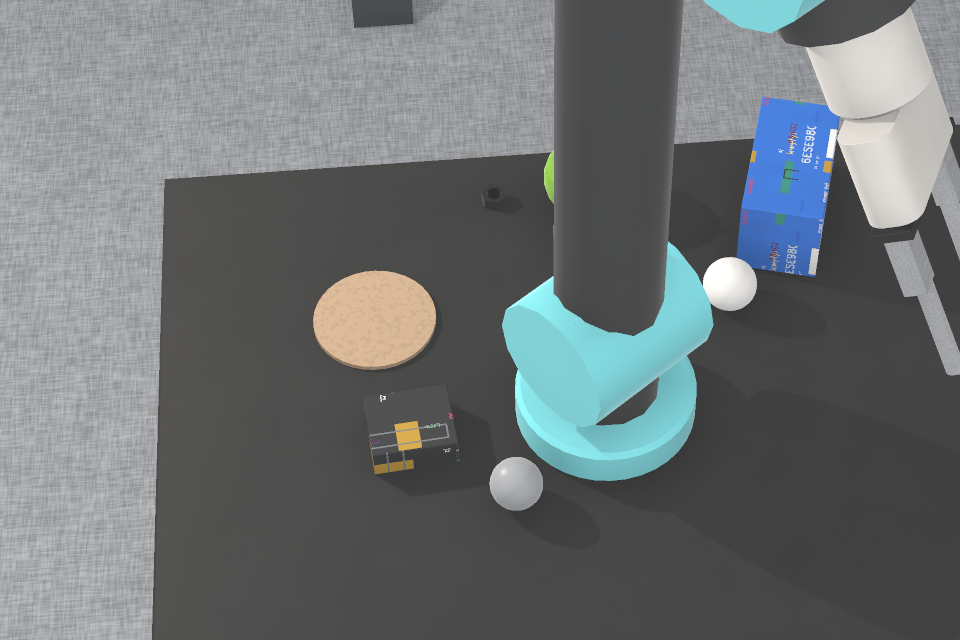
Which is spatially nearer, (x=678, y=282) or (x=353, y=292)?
(x=678, y=282)

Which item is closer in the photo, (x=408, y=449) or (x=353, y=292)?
(x=408, y=449)

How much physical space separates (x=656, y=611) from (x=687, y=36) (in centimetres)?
166.5

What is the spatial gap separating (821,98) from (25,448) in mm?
1179

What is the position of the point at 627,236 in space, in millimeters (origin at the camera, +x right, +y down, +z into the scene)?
(99, -56, 1486)

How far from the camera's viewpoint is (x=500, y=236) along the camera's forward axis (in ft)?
5.970

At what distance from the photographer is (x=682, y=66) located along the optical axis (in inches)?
121.85

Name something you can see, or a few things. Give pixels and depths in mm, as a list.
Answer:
- coaster [374,320]: 1763 mm

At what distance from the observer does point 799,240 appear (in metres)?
1.752

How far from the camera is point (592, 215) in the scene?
1.472m

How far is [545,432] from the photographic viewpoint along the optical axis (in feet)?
5.420

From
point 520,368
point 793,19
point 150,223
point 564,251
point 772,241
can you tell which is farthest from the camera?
point 150,223

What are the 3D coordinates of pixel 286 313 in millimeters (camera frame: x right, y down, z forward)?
(-156, -5, 1775)

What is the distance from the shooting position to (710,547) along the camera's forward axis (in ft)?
5.334

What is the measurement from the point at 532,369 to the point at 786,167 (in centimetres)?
29.2

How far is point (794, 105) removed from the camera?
1804mm

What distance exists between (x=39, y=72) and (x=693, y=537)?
175.9 cm

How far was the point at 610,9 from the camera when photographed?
52.04 inches
